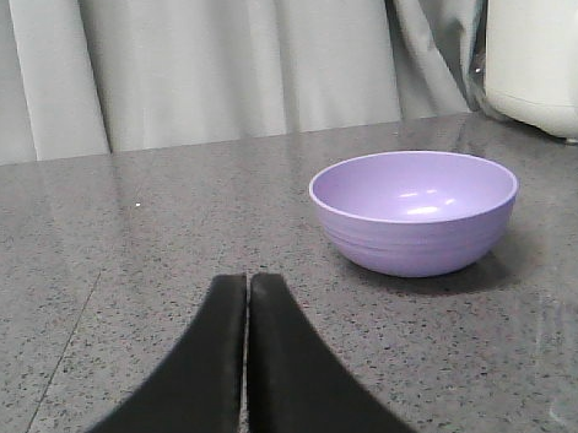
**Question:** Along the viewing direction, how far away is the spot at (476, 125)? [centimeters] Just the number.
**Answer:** 73.0

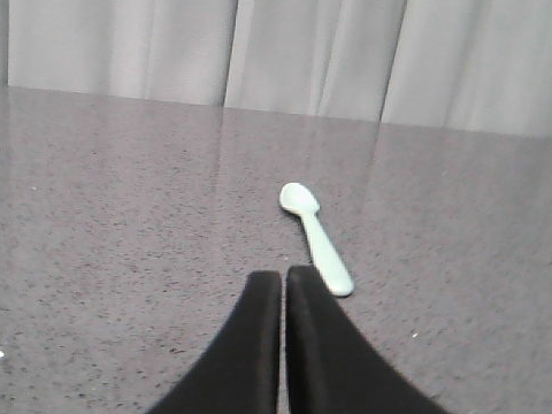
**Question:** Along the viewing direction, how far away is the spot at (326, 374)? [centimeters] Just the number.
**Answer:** 8.1

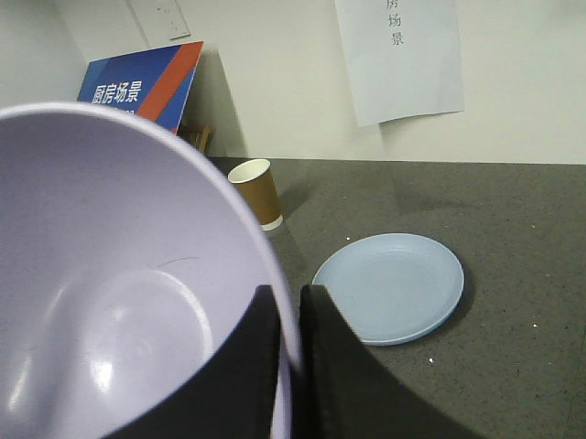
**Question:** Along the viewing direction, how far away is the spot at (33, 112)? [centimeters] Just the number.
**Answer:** 12.4

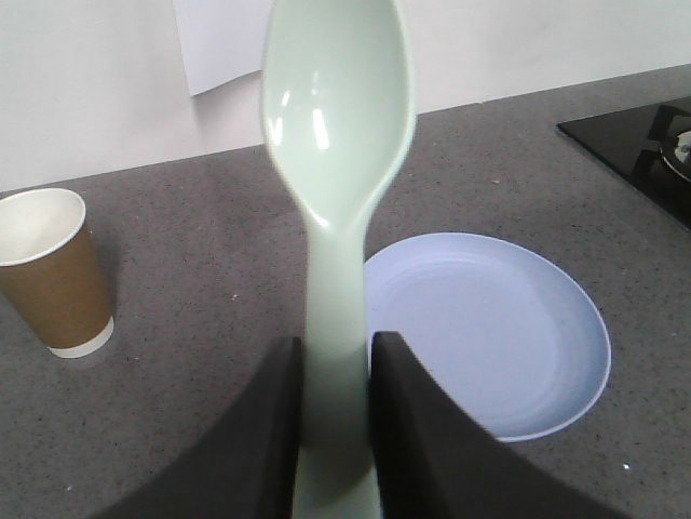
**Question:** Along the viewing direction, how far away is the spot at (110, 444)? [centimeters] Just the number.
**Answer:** 40.7

